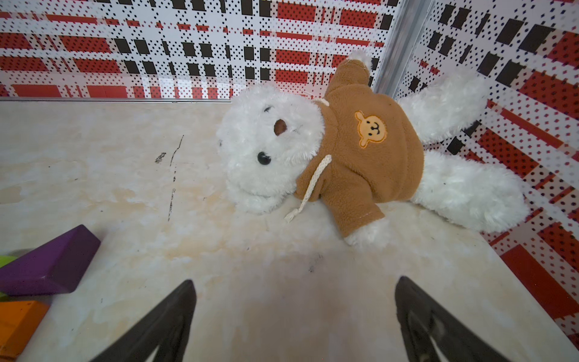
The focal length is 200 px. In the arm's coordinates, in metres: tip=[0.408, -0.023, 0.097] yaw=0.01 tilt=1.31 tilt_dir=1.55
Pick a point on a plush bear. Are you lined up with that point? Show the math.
Plush bear: pixel (336, 148)
Where the gripper would land if it went straight down: (280, 343)
Error right in the image ≈ 0.045 m
Error up in the image ≈ 0.134 m
Image right, in the arm's axes = (cos(yaw), sin(yaw)) = (cos(0.01), sin(0.01)) = (1.000, 0.010)
Image up, in the arm's axes = (-sin(yaw), cos(yaw)) = (-0.010, 1.000)
Move = error right × image right + error up × image up = 0.045 × (1.000, 0.010) + 0.134 × (-0.010, 1.000) = (0.044, 0.134) m
Goal = tip + move = (0.408, -0.023) + (0.044, 0.134) = (0.452, 0.111) m
Distance to move = √(0.044² + 0.134²) = 0.141 m
Lined up (within 0.02 m)? 0.141 ≥ 0.02, so no
